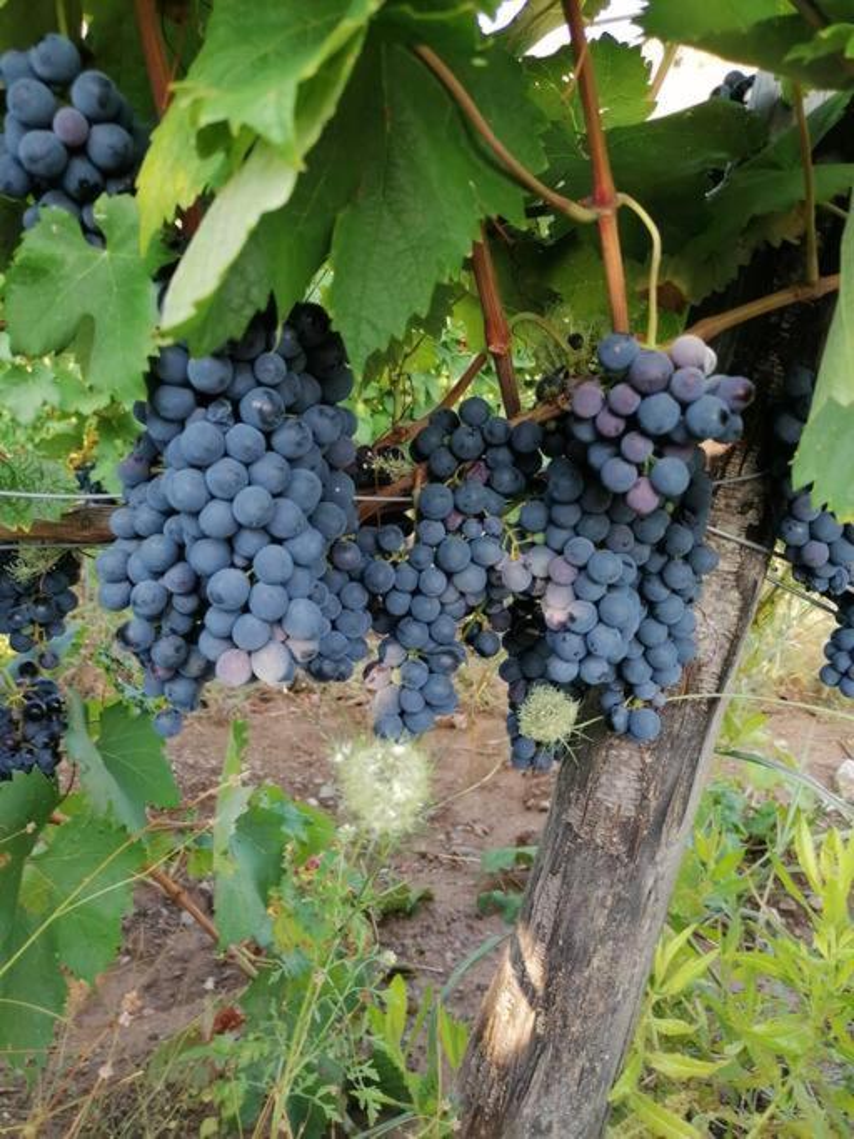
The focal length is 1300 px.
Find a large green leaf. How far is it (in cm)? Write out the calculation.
Position in the image: (417, 194)
Opposite edges: (351, 357), (487, 54)
Span in pixels = sqrt((487 - 351)**2 + (357 - 54)**2) = 332 px
Actual span ~ 12.7 cm
Depth = focal length * actual span / span in pixels = 1300 * 12.7 / 332 = 49.7 cm
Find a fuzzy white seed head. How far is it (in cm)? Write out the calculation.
Position in the image: (384, 784)
Opposite edges: (354, 739), (411, 829)
Span in pixels = sqrt((411 - 354)**2 + (829 - 739)**2) = 107 px
Actual span ~ 5.4 cm
Depth = focal length * actual span / span in pixels = 1300 * 5.4 / 107 = 65.6 cm
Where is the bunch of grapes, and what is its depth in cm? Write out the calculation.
Position in the image: (237, 516)
Opposite edges: (174, 732), (301, 306)
Span in pixels = sqrt((301 - 174)**2 + (732 - 306)**2) = 445 px
Actual span ~ 17.4 cm
Depth = focal length * actual span / span in pixels = 1300 * 17.4 / 445 = 50.8 cm
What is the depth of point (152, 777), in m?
0.817
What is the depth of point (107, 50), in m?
0.551
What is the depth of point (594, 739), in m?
0.703
